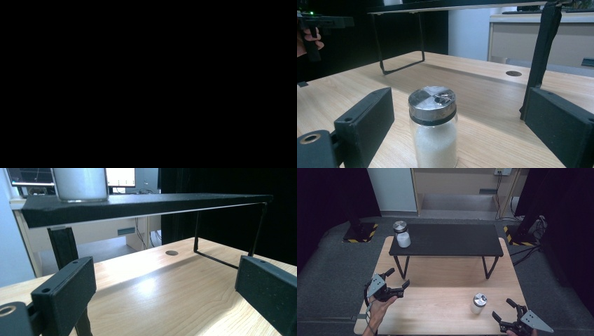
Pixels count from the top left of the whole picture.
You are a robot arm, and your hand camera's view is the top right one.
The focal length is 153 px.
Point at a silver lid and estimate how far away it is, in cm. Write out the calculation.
Position in the image: (431, 105)
Opposite edges: (409, 105), (455, 105)
Size in pixels = 455 - 409 = 46 px
Physical size ≈ 6.0 cm
Distance = focal length * physical size / size in pixels = 153 * 6.0 / 46 = 20.0 cm
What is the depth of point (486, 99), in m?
0.455
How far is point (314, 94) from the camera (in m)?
0.510
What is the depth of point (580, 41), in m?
1.333
